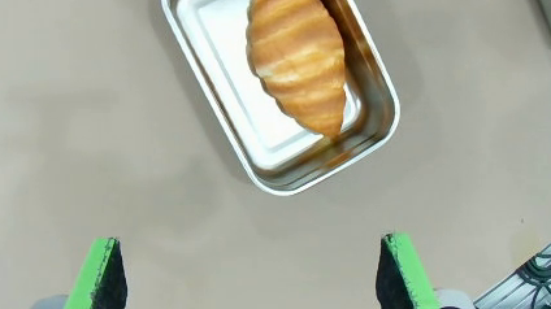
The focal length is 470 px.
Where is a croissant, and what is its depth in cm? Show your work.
Position in the image: (295, 43)
Opposite edges: (258, 76), (336, 24)
Apparent size = sqrt((336 - 258)^2 + (76 - 24)^2) = 94 px
Real size ≈ 7.0 cm
Distance from the camera = focal length * real size / apparent size = 470 * 7.0 / 94 = 35.0 cm
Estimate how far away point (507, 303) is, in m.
0.564
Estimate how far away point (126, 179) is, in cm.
37.0
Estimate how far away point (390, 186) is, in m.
0.401
